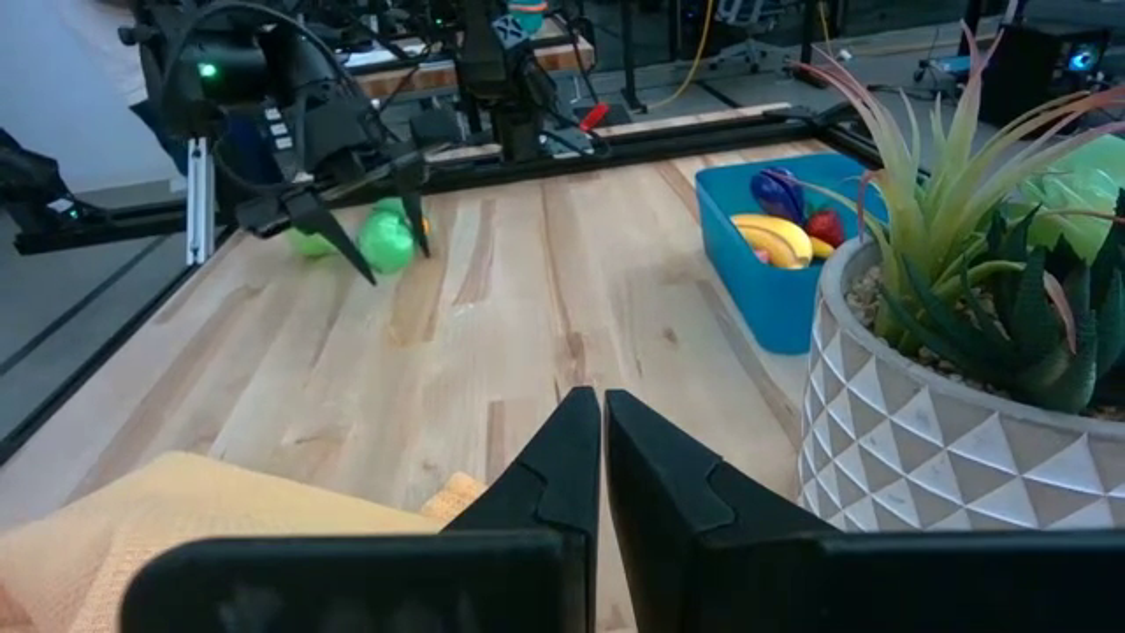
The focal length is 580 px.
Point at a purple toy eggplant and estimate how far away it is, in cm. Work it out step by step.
Pixel: (779, 194)
Edges: (753, 196), (802, 196)
Size in the image = 802 − 753 = 49 px
Physical size ≈ 3.8 cm
Depth = focal length × physical size / size in the image = 580 × 3.8 / 49 = 45.0 cm
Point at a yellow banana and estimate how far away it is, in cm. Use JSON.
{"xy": [770, 234], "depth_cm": 44.5}
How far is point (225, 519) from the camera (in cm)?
21.5
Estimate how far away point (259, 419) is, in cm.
37.7
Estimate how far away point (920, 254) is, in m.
0.175
